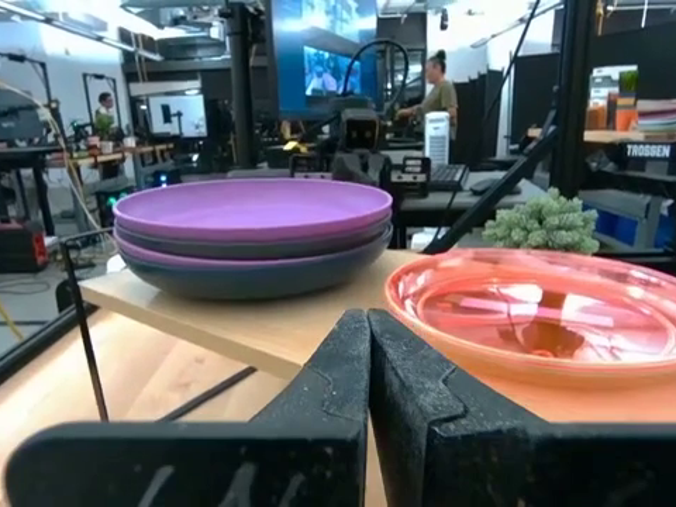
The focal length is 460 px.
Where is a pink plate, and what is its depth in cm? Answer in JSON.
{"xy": [540, 316], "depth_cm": 24.8}
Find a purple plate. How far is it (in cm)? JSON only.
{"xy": [283, 209], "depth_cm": 40.4}
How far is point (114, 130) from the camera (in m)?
4.90
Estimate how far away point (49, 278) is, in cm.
370.7
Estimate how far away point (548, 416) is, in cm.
16.8
